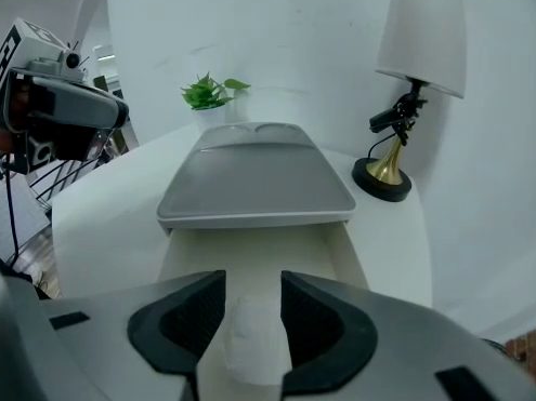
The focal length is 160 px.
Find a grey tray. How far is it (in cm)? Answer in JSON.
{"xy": [257, 187], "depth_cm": 17.2}
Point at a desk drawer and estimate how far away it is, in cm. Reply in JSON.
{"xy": [257, 254], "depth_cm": 20.8}
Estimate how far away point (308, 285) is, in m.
0.088
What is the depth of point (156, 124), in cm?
88.7
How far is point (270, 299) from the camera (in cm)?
16.1
